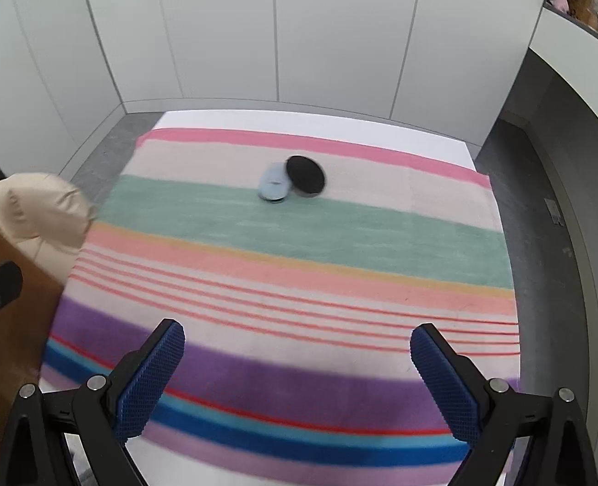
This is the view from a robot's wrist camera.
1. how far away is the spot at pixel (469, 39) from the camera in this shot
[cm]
63.9
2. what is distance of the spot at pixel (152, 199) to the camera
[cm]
33.2
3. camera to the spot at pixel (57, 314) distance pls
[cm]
24.2
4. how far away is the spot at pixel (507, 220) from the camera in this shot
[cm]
89.9
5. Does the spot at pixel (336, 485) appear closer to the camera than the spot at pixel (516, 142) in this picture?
yes
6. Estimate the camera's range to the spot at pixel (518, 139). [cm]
120.1
